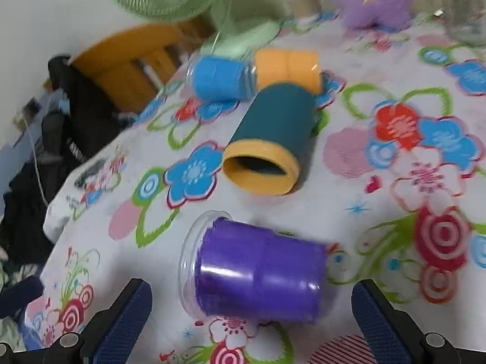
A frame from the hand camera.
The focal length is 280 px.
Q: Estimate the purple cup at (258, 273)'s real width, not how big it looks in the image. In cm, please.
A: Close to 7.9 centimeters.
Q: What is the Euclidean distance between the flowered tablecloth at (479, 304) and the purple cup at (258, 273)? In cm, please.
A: It's about 15.6 centimeters.
